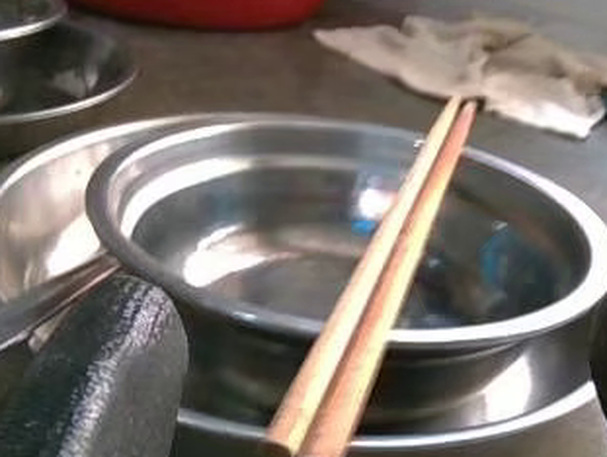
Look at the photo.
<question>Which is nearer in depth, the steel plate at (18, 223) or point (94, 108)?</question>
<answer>steel plate at (18, 223)</answer>
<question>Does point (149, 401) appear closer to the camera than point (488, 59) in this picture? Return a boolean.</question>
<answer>true</answer>
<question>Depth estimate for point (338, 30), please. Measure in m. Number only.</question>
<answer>0.600</answer>
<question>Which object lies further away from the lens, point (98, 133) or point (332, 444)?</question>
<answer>point (98, 133)</answer>
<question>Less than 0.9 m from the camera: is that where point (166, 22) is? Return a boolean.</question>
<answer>true</answer>
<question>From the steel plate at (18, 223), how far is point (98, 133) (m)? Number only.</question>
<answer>0.055</answer>
